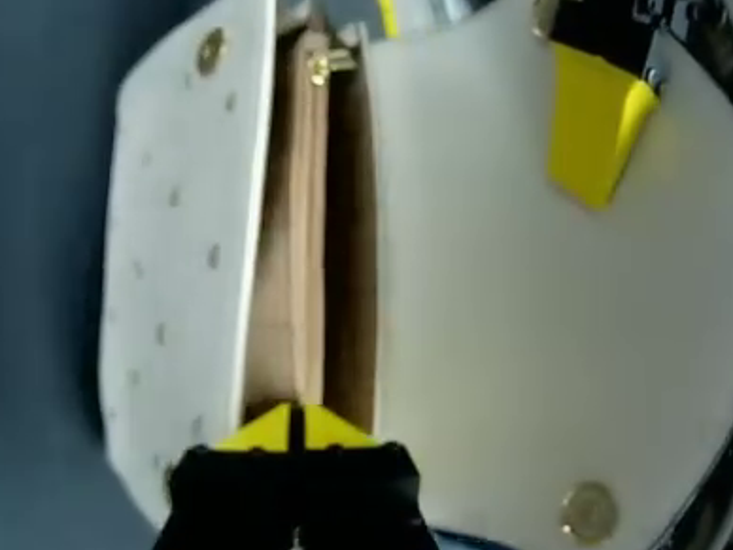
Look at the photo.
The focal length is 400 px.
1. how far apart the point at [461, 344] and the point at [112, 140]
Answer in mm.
197 mm
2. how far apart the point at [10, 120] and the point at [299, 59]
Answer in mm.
148 mm
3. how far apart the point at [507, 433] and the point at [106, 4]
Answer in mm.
295 mm
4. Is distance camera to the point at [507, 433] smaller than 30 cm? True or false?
true
